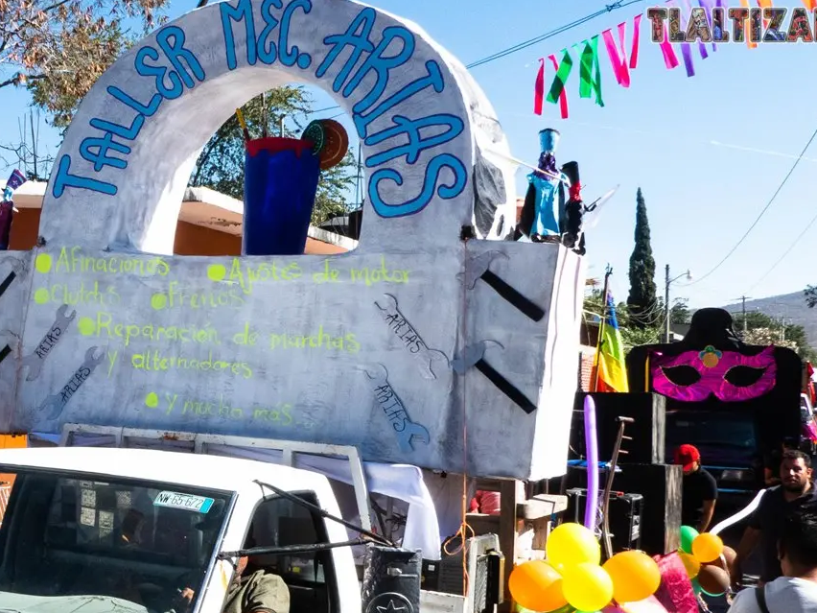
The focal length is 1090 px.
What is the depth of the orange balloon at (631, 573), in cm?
482.4
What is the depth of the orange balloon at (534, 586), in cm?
459.4
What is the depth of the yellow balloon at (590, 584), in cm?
451.6
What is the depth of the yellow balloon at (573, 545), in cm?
459.0
